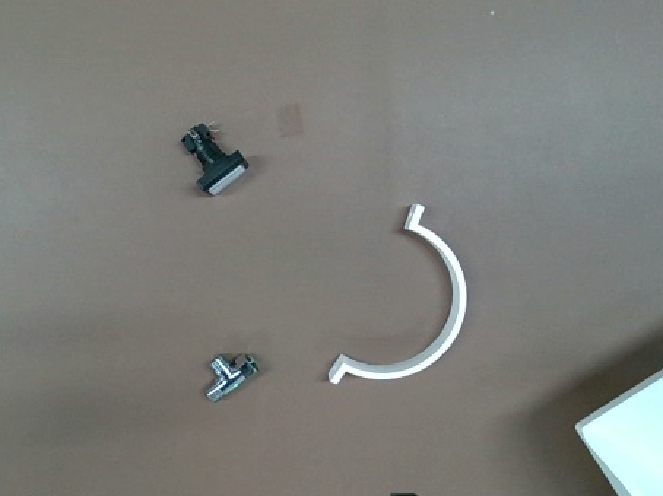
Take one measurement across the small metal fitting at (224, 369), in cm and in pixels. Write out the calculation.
Actual span ≈ 3.5 cm
Edge pixels: (216, 358), (237, 386)
Apparent span = √((237 − 216)² + (386 − 358)²) = 35 px
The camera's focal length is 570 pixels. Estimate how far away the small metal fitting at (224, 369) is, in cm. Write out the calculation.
Depth = focal length × actual span / apparent span = 570 × 3.5 / 35 = 57.0 cm
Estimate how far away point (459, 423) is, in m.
0.586
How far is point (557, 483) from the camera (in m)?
0.591
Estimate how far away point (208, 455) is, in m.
0.601
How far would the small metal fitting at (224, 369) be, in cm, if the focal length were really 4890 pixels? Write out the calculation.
Depth = focal length × actual span / apparent span = 4890 × 3.5 / 35 = 489.0 cm
